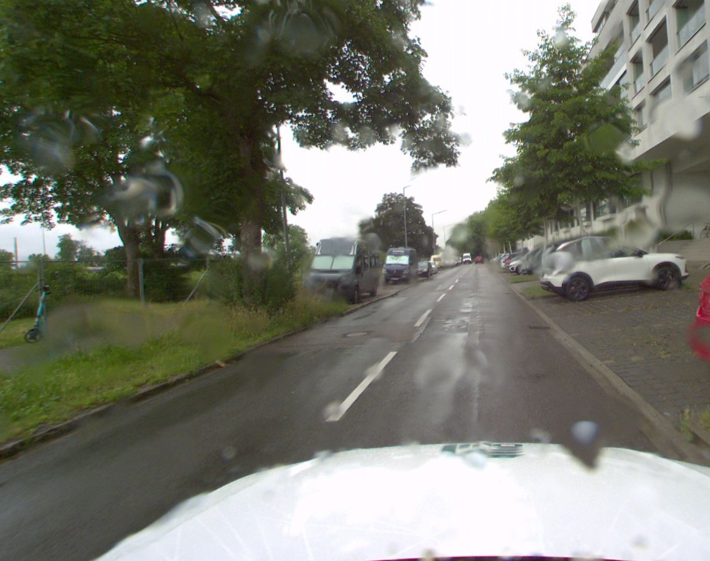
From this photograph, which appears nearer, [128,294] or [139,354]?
[139,354]

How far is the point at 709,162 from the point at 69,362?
96.6 feet

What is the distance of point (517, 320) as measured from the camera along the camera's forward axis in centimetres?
1117

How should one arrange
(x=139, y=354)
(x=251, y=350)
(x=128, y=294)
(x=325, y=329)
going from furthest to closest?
(x=128, y=294)
(x=325, y=329)
(x=251, y=350)
(x=139, y=354)

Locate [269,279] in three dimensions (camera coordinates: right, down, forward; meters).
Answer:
(-1.97, -0.04, 13.19)

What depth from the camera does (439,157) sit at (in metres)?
13.9

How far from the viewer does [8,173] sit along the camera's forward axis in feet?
106

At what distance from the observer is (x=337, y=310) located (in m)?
16.2

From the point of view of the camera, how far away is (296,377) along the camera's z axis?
23.9ft

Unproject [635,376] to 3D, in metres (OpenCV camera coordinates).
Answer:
(3.29, 1.14, 5.29)

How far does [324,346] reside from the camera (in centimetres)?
989

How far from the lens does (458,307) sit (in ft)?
48.4

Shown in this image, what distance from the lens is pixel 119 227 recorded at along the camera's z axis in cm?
2904

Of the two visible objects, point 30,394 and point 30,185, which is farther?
point 30,185

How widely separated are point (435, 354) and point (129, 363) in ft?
16.3

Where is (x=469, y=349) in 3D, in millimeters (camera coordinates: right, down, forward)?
(1851, 1106, 7788)

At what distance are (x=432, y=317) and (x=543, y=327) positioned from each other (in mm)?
3226

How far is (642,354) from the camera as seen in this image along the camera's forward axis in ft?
20.7

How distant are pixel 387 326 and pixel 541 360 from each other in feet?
17.7

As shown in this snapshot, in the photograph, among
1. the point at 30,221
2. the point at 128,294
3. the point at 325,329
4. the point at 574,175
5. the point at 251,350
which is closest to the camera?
the point at 251,350

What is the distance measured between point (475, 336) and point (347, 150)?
32.5 ft

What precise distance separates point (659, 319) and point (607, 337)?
1.89 metres
